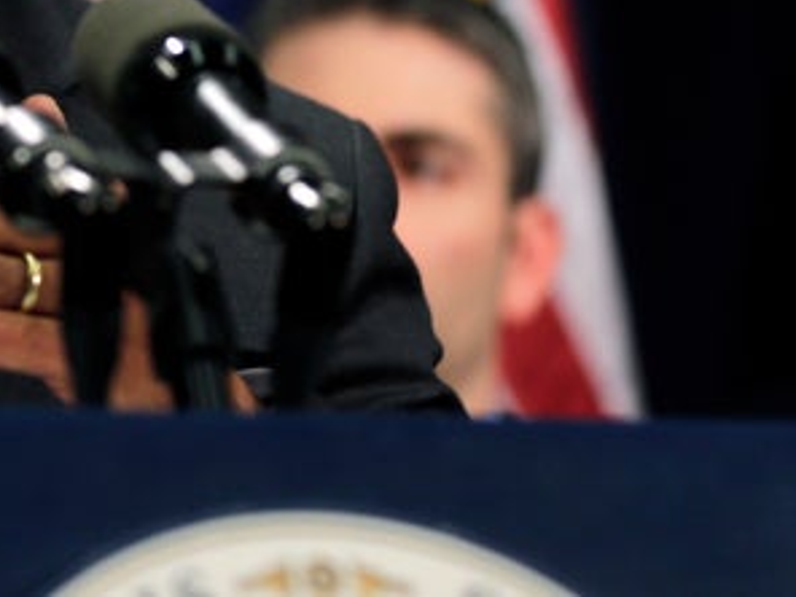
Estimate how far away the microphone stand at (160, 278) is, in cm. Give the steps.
Endpoints: (89, 149), (97, 408)
Real span: about 7.4 cm
Apparent span = sqrt((97 - 89)^2 + (408 - 149)^2) = 259 px
Focal length: about 9550 px
Depth = focal length * real span / apparent span = 9550 * 7.4 / 259 = 272.9 cm
